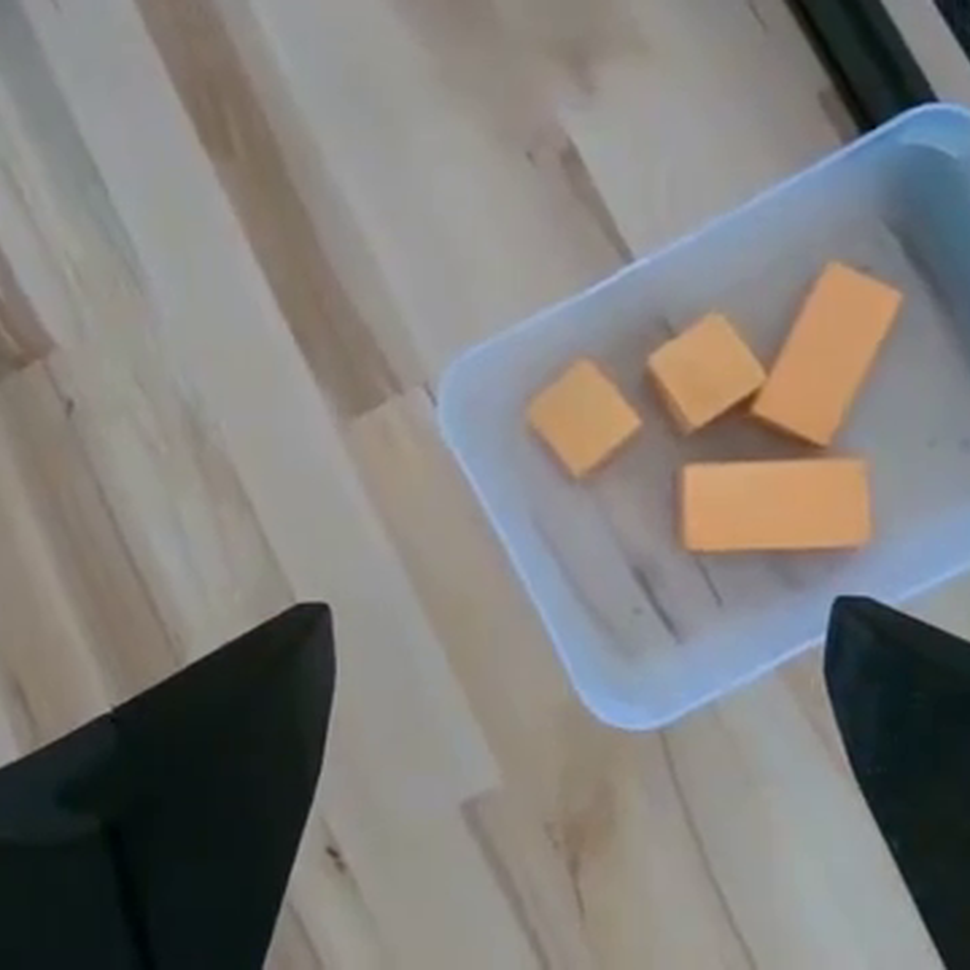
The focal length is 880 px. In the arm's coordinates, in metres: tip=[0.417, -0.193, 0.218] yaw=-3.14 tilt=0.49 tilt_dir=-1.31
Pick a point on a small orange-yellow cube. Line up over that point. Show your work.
Small orange-yellow cube: at (586, 421)
Where the gripper would land: (603, 609)
Offset right in the picture ≈ -0.005 m
Offset up in the picture ≈ 0.065 m
Picture right, in the arm's axes = (cos(yaw), sin(yaw)) = (cos(-3.14), sin(-3.14)) = (-1.000, -0.002)
Picture up, in the arm's axes = (-sin(yaw), cos(yaw)) = (0.002, -1.000)
Move = offset right × picture right + offset up × picture up = -0.005 × (-1.000, -0.002) + 0.065 × (0.002, -1.000) = (0.005, -0.065) m
Target = tip + move = (0.417, -0.193) + (0.005, -0.065) = (0.422, -0.258) m
Length of the move = √(0.005² + (-0.065)²) = 0.065 m
Lined up before the move (within 0.02 m)? 0.065 ≥ 0.02, so no
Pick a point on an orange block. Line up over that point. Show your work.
Orange block: at (825, 359)
Where the gripper would land: (603, 609)
Offset right in the picture ≈ 0.078 m
Offset up in the picture ≈ 0.087 m
Picture right, in the arm's axes = (cos(yaw), sin(yaw)) = (cos(-3.14), sin(-3.14)) = (-1.000, -0.002)
Picture up, in the arm's axes = (-sin(yaw), cos(yaw)) = (0.002, -1.000)
Move = offset right × picture right + offset up × picture up = 0.078 × (-1.000, -0.002) + 0.087 × (0.002, -1.000) = (-0.078, -0.087) m
Target = tip + move = (0.417, -0.193) + (-0.078, -0.087) = (0.339, -0.280) m
Length of the move = √((-0.078)² + (-0.087)²) = 0.117 m
Lined up before the move (within 0.02 m)? 0.117 ≥ 0.02, so no
